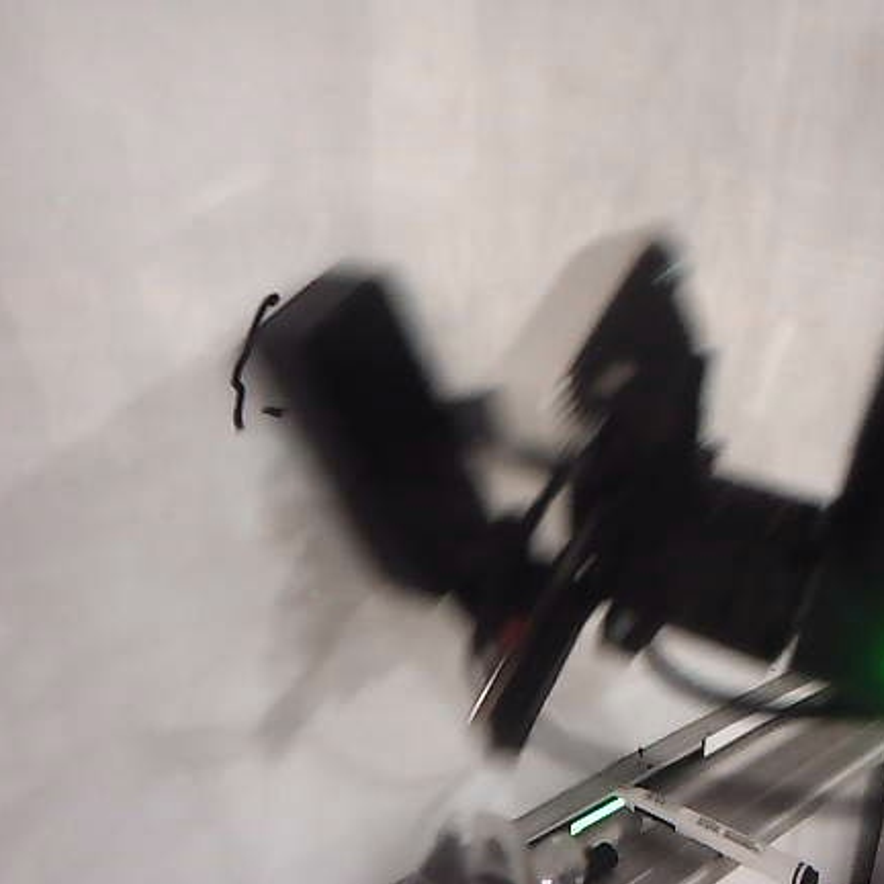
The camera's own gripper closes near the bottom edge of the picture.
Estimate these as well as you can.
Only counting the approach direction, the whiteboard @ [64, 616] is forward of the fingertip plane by 0.186 m.
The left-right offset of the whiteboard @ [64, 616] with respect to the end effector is 0.155 m left.
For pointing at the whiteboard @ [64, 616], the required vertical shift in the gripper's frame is down.
